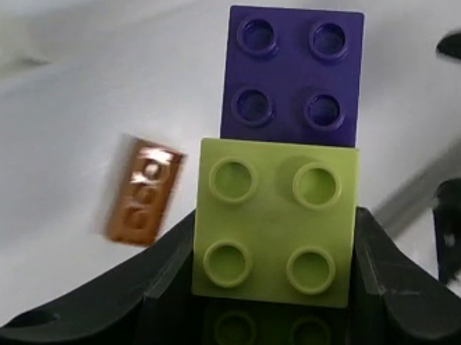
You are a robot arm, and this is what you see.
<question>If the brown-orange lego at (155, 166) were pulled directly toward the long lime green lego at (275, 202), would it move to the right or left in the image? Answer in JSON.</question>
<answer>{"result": "right"}</answer>
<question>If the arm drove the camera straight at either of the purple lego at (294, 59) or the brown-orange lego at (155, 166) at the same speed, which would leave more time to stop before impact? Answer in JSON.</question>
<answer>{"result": "the brown-orange lego"}</answer>
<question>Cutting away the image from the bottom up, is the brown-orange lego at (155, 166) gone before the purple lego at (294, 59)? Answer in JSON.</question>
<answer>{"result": "yes"}</answer>
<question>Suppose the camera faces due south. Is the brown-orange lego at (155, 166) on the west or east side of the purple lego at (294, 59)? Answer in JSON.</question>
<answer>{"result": "east"}</answer>
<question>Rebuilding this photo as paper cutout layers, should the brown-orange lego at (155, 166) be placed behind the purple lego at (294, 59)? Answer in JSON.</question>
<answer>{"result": "yes"}</answer>
